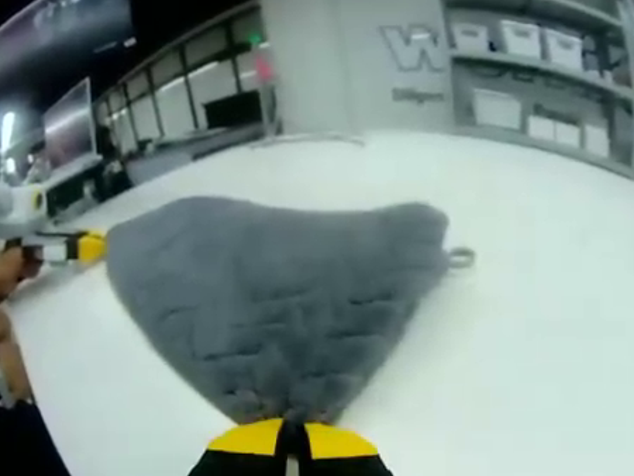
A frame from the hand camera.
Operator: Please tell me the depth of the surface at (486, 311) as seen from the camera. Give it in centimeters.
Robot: roughly 16.8 centimeters
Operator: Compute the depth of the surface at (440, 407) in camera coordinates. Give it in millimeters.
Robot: roughly 113 millimeters
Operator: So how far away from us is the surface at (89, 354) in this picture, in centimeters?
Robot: roughly 15.7 centimeters
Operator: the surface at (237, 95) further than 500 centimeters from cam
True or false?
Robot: false
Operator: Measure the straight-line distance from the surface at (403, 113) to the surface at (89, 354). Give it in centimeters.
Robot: roughly 287.0 centimeters
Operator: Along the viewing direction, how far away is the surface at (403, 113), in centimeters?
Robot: roughly 254.5 centimeters
